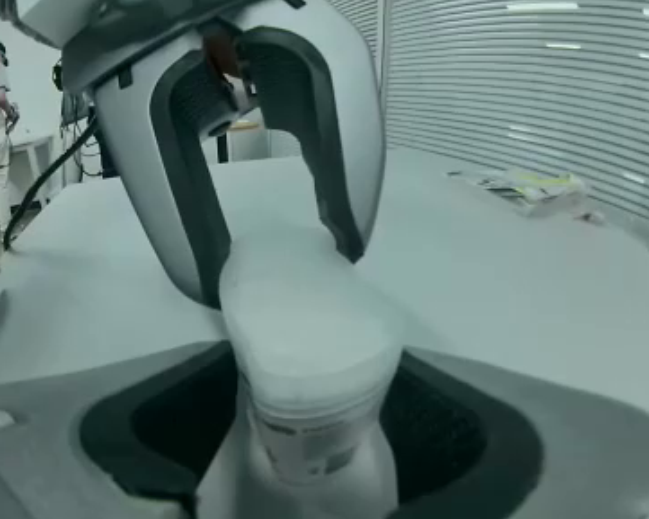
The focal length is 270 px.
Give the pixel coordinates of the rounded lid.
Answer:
(304, 313)

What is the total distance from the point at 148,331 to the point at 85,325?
5.3 cm

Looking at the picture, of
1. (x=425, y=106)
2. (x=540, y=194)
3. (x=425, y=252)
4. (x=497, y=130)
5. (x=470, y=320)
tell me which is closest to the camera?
(x=470, y=320)

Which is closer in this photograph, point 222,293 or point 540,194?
point 222,293

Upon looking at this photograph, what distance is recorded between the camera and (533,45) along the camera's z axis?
1.569 ft

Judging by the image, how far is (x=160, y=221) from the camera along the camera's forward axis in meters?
0.083

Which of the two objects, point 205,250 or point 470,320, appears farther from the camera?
point 470,320

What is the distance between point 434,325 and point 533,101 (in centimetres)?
75.7

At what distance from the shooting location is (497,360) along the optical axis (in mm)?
158

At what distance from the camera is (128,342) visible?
0.505 feet

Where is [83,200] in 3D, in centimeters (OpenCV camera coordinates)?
(-41.8, -8.6, 36.4)

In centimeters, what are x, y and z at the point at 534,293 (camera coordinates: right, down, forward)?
(18.6, 3.6, 21.2)

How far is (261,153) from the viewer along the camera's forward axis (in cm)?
199.8

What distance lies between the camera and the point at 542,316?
18.7 centimetres

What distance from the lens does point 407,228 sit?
318 millimetres

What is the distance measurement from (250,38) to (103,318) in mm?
206

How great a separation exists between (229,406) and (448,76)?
991mm

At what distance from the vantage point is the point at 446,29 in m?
0.638
